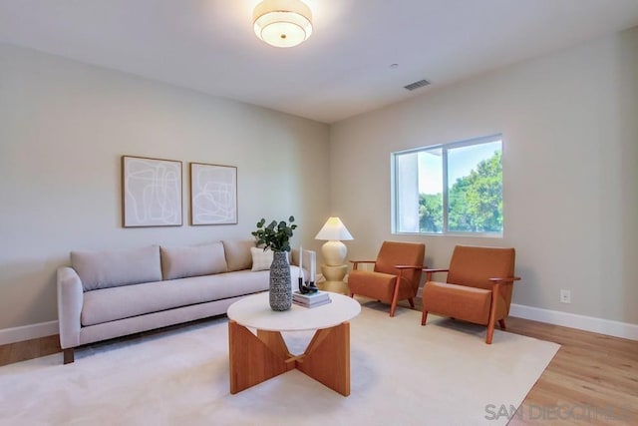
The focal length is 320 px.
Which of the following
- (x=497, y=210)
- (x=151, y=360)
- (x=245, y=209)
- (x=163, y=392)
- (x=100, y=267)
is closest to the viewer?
(x=163, y=392)

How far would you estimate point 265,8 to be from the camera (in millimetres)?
2238

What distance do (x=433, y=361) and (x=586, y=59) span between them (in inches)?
125

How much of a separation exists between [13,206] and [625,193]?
560 centimetres

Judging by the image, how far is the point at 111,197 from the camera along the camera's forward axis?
11.4ft

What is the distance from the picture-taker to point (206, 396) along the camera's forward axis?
2.00 metres

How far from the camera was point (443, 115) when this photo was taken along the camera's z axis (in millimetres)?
4117

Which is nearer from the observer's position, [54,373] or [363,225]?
[54,373]

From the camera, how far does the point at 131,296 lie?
2.83m

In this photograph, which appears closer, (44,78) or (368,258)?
(44,78)

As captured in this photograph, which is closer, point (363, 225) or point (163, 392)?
point (163, 392)

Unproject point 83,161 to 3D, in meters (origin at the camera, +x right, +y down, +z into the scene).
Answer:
(-2.45, -0.54, 3.31)

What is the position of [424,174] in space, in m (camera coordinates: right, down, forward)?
(1.48, -0.55, 4.48)

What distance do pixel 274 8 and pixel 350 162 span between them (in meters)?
3.25

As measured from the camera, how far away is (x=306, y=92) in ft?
13.8

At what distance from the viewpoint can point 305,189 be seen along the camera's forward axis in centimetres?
529

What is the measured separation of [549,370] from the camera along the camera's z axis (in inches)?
89.4

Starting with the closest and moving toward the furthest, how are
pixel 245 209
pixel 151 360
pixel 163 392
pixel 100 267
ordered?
1. pixel 163 392
2. pixel 151 360
3. pixel 100 267
4. pixel 245 209

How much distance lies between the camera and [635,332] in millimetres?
2803

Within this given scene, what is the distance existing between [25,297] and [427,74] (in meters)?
4.76

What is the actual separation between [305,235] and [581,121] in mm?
3731

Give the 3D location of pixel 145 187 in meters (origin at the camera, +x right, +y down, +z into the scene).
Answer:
(-2.00, -0.30, 3.67)

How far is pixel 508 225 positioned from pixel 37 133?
4960 millimetres
